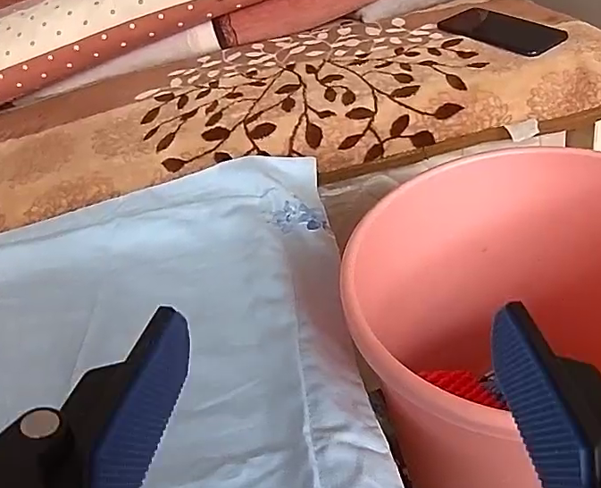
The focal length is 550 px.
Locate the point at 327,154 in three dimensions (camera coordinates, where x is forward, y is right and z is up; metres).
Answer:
(0.482, 0.023, 0.079)

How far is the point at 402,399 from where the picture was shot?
23.4cm

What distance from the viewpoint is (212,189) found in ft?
1.400

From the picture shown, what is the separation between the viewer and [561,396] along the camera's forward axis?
8.5 cm

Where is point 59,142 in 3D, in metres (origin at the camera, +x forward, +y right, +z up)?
(0.548, -0.262, 0.102)

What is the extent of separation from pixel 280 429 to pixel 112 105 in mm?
465

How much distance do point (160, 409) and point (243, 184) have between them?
329 mm

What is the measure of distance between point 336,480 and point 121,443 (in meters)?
0.153

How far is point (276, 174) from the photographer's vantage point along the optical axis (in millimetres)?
425

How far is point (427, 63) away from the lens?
53.4 cm

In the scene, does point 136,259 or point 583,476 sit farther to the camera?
point 136,259

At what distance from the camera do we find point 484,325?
408mm

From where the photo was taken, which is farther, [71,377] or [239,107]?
[239,107]

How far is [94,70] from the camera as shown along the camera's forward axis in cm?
65.7

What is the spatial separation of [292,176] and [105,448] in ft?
1.182

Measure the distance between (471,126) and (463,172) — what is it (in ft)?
0.514

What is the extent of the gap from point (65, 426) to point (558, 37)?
0.605m

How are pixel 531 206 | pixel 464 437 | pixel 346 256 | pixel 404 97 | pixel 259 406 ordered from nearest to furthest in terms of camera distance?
pixel 464 437
pixel 259 406
pixel 346 256
pixel 531 206
pixel 404 97

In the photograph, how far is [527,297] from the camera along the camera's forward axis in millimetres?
392

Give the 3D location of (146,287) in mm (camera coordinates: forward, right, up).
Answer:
(359, -103, -30)

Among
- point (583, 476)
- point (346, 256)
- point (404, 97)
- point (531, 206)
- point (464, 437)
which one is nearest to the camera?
point (583, 476)

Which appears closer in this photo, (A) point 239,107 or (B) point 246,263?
(B) point 246,263

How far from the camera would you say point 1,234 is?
42.1cm
